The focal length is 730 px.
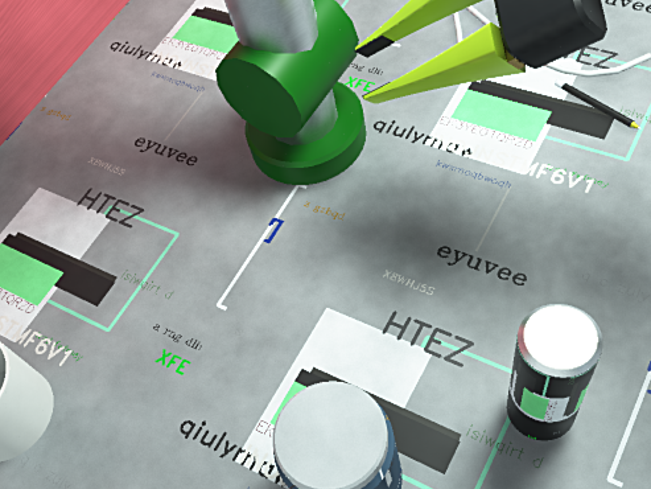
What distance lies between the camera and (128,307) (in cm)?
69.6

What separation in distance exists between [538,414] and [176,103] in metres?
0.536

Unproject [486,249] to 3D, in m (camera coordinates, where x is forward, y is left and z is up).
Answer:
(0.669, -0.147, -0.005)

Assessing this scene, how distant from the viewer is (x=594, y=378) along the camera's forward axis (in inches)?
23.05

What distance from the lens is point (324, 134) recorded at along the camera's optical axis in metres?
0.727

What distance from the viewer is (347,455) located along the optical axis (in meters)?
0.471

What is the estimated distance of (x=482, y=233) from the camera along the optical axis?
2.227 ft

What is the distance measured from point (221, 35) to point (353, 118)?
9.90 inches

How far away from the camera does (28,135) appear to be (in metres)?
0.850

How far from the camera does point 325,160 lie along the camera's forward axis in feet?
2.348

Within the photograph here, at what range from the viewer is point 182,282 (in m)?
0.702

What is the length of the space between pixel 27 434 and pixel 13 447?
16mm

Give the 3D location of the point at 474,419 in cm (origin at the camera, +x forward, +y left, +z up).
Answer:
(58.2, -12.1, -14.2)

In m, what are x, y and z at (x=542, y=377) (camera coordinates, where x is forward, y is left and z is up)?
(0.466, -0.140, -0.086)

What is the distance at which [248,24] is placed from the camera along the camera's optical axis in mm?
612
